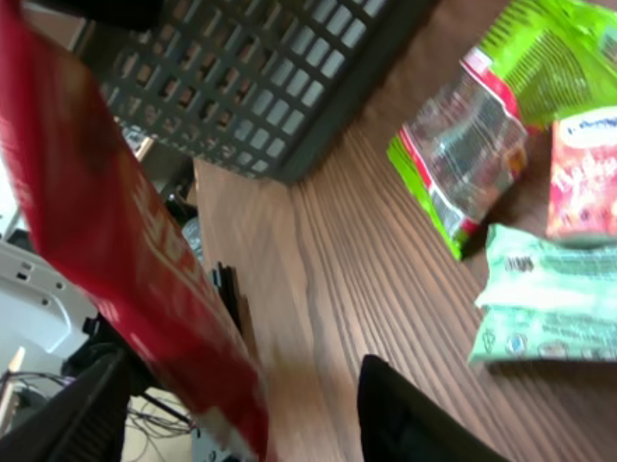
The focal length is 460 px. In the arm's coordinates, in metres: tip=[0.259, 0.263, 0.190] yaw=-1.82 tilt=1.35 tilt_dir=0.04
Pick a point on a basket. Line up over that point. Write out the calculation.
Basket: at (242, 83)
Spot straight below the gripper: (242, 375)
Gap right in the image ~ -0.114 m
Gap up in the image ~ 0.368 m
Image right, in the arm's axes = (cos(yaw), sin(yaw)) = (cos(-1.82), sin(-1.82)) = (-0.247, -0.969)
Image up, in the arm's axes = (-sin(yaw), cos(yaw)) = (0.969, -0.247)
Move = gap right * image right + gap up * image up = -0.114 * (-0.247, -0.969) + 0.368 * (0.969, -0.247) = (0.385, 0.020) m
Goal = tip + move = (0.259, 0.263) + (0.385, 0.020) = (0.644, 0.283) m
Length of the move = sqrt(0.385**2 + 0.020**2) = 0.386 m
Lined up before the move (within 0.02 m)? 0.386 >= 0.02, so no
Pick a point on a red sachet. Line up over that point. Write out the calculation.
Red sachet: at (105, 235)
Spot straight below the gripper: (242, 375)
Gap right in the image ~ 0.016 m, after correcting for the viewing angle (in raw pixels, the point is left of the landing spot)
Gap up in the image ~ 0.005 m
Image right, in the arm's axes = (cos(yaw), sin(yaw)) = (cos(-1.82), sin(-1.82)) = (-0.247, -0.969)
Image up, in the arm's axes = (-sin(yaw), cos(yaw)) = (0.969, -0.247)
Move = gap right * image right + gap up * image up = 0.016 * (-0.247, -0.969) + 0.005 * (0.969, -0.247) = (0.001, -0.017) m
Goal = tip + move = (0.259, 0.263) + (0.001, -0.017) = (0.260, 0.246) m
Length of the move = sqrt(0.001**2 + (-0.017)**2) = 0.017 m
Lined up before the move (within 0.02 m)? 0.017 < 0.02, so yes
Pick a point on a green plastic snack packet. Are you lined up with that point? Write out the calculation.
Green plastic snack packet: at (565, 60)
Spot straight below the gripper: (242, 375)
Gap right in the image ~ 0.088 m
Gap up in the image ~ 0.196 m
Image right, in the arm's axes = (cos(yaw), sin(yaw)) = (cos(-1.82), sin(-1.82)) = (-0.247, -0.969)
Image up, in the arm's axes = (-sin(yaw), cos(yaw)) = (0.969, -0.247)
Move = gap right * image right + gap up * image up = 0.088 * (-0.247, -0.969) + 0.196 * (0.969, -0.247) = (0.168, -0.134) m
Goal = tip + move = (0.259, 0.263) + (0.168, -0.134) = (0.427, 0.129) m
Length of the move = sqrt(0.168**2 + (-0.134)**2) = 0.215 m
Lined up (within 0.02 m)? 0.215 >= 0.02, so no
